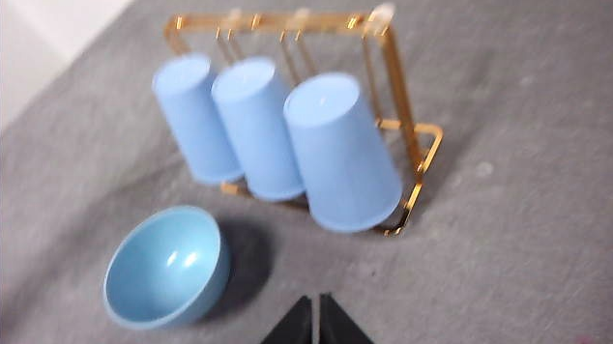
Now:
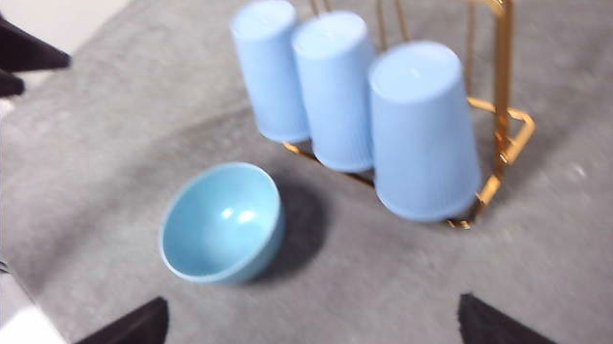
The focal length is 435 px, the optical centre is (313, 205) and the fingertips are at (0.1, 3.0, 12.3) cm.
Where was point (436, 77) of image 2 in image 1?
[340, 101]
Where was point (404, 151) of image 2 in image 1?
[326, 169]
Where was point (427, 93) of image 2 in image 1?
[334, 115]
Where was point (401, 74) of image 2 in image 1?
[310, 103]
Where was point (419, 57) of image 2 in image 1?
[323, 86]
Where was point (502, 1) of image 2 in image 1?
[383, 32]
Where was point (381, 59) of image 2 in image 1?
[292, 93]
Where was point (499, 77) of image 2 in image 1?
[397, 95]
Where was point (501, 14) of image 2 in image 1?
[385, 43]
